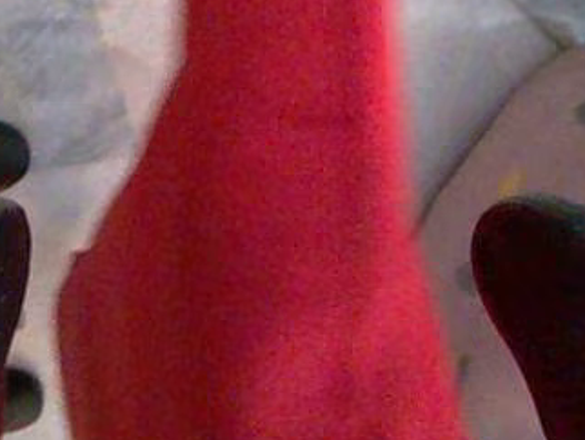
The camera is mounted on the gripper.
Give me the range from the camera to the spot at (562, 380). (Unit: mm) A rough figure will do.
90 millimetres.
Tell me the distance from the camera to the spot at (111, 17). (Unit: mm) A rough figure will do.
607 millimetres.
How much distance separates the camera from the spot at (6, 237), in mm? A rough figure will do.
89 millimetres.
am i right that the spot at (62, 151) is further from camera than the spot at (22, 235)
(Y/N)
Y.
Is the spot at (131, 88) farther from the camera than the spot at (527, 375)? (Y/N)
Y.
